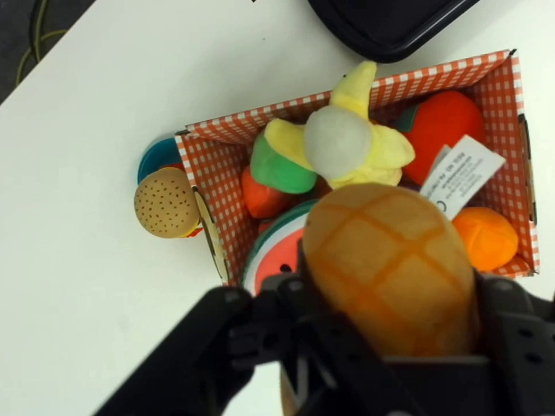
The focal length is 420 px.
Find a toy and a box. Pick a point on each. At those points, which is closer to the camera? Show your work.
Toy: pixel (487, 231), depth ≈ 35.3 cm
Box: pixel (214, 143), depth ≈ 39.1 cm
Depths: 35.3 < 39.1
Closer to the camera: toy
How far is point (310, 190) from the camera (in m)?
0.398
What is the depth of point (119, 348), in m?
0.536
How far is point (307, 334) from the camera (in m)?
0.098
